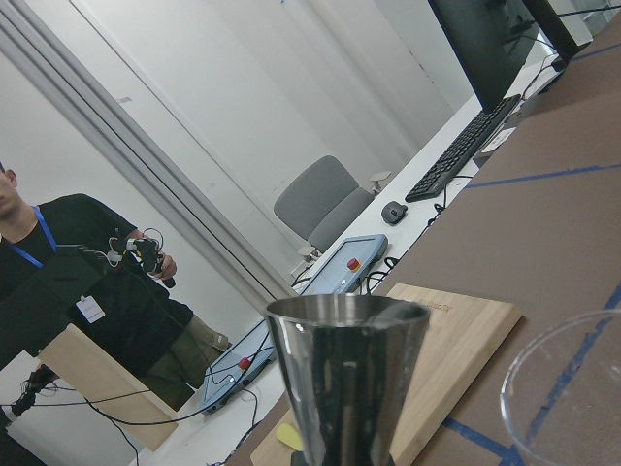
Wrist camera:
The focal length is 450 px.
Judging by eye, the jigger near (345, 379) is 0.16 m from the camera.
In this image, the depth of the spot at (188, 447) is roughly 1.08 m.
In this image, the depth of the spot at (365, 34) is roughly 2.38 m.
Relative to the camera, the spot at (237, 52) sits at a depth of 2.62 m.
The spot at (274, 170) lies at roughly 2.70 m from the camera.
Along the camera's viewing axis, the spot at (591, 357) is 0.17 m out.
Between the spot at (113, 265) and the spot at (193, 19), the more distant from the lens is the spot at (193, 19).
